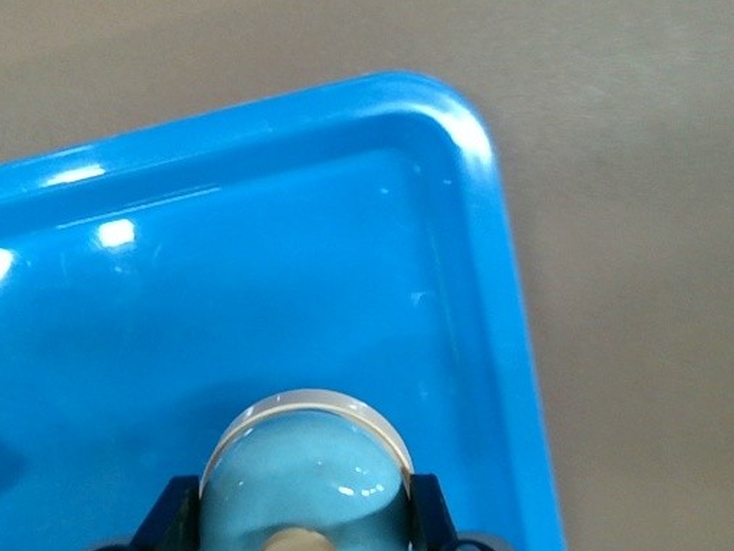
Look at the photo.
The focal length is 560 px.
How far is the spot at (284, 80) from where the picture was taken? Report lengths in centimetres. 22.8cm
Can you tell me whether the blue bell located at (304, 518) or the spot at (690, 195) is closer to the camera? the blue bell located at (304, 518)
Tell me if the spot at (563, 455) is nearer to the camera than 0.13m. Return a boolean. false
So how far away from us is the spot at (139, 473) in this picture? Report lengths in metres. 0.244m
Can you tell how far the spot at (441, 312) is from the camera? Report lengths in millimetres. 239mm
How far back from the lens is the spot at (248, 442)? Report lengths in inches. 5.7in
